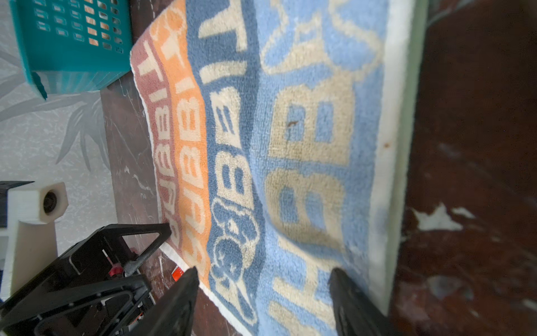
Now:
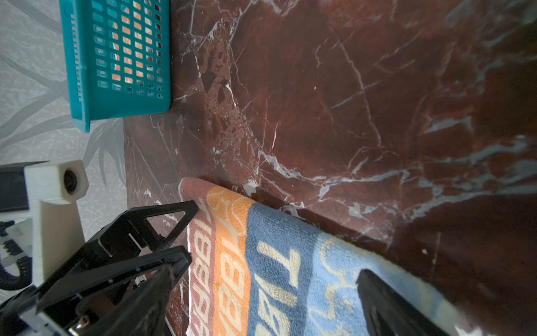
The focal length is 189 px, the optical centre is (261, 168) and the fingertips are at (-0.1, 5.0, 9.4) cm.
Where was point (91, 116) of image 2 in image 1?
[32, 66]
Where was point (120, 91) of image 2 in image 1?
[67, 37]
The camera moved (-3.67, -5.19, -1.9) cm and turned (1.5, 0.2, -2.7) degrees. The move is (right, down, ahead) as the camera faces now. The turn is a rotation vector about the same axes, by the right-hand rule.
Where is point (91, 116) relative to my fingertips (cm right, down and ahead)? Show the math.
In image 1: (32, 66)
Lens distortion: small
Corrected for the turn = (32, 66) rotated by (-1.5, -0.2, 2.7) degrees = (39, 61)
Parallax in y = 61 - 116 = -55 px
Pixels from centre = 61 - 168 = -107 px
Depth = (focal length * move down - pixels from centre * move ahead) / parallax = (189 * (-5.19) - (-107) * (-1.9)) / (-55) = (-980.91 - 203.3) / (-55) = -1184.21 / (-55) = 21.5 cm
Right of the camera: about -19.4 cm
Down from the camera: about -5.7 cm
Offset = (right, down, depth) - fingertips = (-19.4, -5.7, 21.5) - (-0.1, 5.0, 9.4) = (-19.3, -10.7, 12.1) cm
Is that point where the fingertips would close? no
